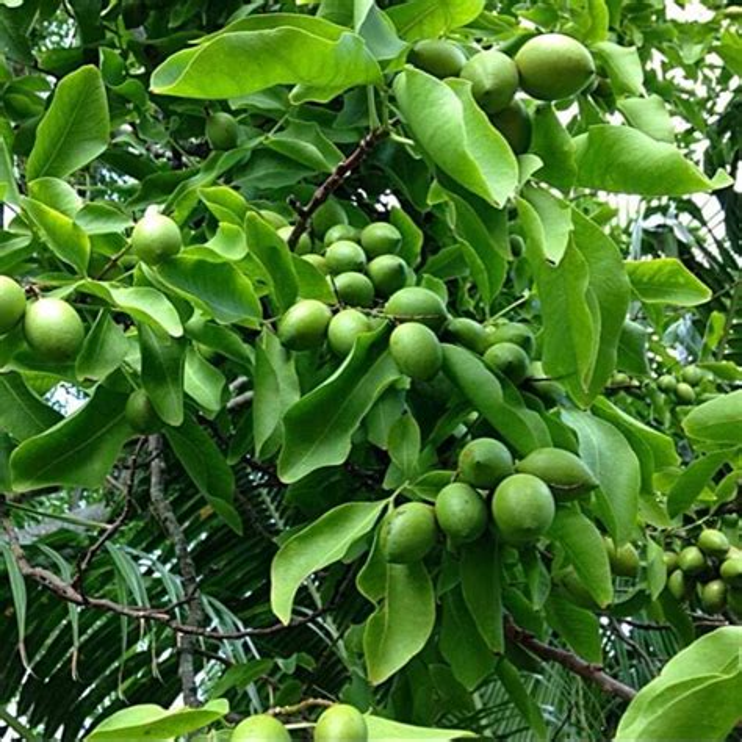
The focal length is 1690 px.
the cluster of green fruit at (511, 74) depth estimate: 26.2 inches
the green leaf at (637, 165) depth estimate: 26.7 inches
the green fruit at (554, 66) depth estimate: 26.3 inches
